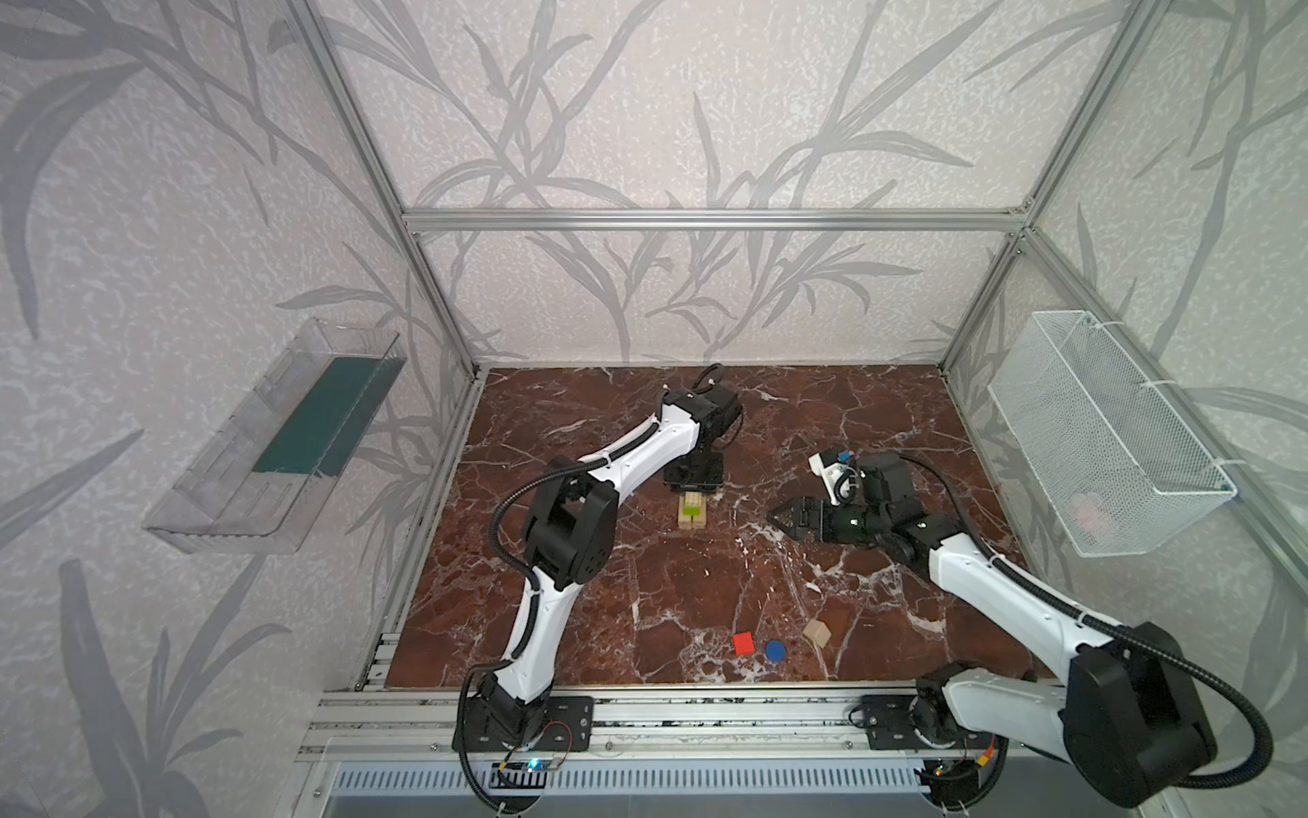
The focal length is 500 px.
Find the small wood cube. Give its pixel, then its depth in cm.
(818, 632), 82.6 cm
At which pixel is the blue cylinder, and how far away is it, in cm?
(775, 649), 82.4 cm
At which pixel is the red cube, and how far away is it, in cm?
(742, 642), 82.6 cm
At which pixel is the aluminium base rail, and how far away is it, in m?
(708, 720), 0.765 m
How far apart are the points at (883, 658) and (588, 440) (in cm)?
69.4
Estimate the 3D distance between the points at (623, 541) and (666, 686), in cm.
26.0
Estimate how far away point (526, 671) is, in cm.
62.4
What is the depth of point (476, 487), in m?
1.025
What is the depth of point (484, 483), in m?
1.031
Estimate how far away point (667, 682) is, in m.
0.794
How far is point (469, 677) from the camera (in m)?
0.705
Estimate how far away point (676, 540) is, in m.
0.950
